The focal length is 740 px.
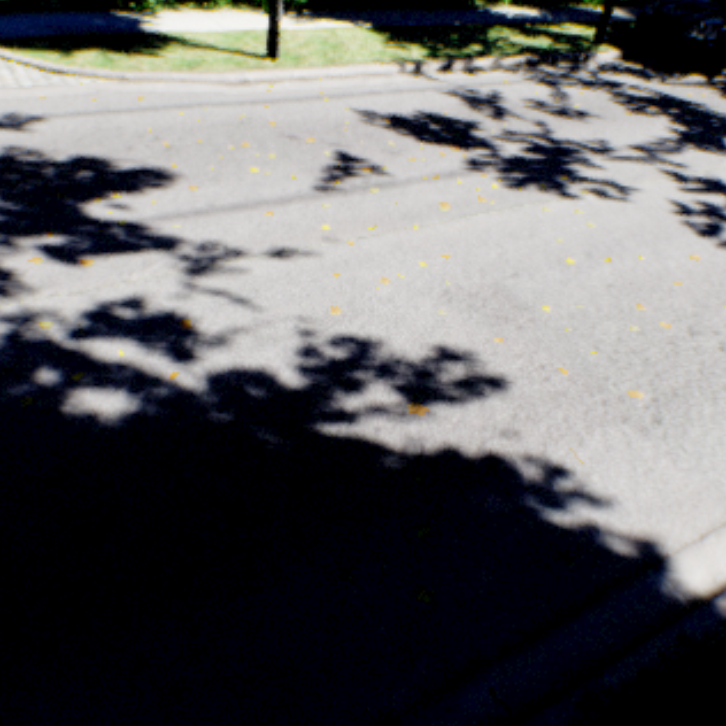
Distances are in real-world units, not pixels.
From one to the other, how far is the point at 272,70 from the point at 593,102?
5087 millimetres

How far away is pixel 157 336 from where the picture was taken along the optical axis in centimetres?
558

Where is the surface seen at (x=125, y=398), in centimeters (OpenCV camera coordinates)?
(-160, 23, 503)

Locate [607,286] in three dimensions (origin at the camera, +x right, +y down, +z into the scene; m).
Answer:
(2.34, -0.75, 6.92)

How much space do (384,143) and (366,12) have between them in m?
6.23

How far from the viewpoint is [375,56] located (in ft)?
38.2

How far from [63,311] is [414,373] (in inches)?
107

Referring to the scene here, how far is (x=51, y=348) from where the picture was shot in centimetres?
535

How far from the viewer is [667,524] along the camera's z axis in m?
4.69

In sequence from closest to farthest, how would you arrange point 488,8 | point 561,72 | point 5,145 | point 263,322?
point 263,322 < point 5,145 < point 561,72 < point 488,8

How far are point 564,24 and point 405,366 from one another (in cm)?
1254

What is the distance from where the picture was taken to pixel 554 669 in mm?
3843

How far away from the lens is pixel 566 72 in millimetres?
12656

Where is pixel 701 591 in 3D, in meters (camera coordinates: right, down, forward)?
(2.00, 1.33, 4.32)

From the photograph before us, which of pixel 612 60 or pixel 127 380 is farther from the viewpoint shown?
pixel 612 60

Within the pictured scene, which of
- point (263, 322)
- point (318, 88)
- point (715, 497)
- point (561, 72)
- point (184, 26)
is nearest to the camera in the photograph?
point (715, 497)

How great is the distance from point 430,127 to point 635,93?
465cm

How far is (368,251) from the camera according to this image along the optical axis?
273 inches

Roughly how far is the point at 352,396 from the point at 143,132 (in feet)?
16.2

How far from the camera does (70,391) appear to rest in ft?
16.5

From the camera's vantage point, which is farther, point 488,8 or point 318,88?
point 488,8

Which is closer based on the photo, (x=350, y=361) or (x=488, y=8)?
(x=350, y=361)

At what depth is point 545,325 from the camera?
248 inches
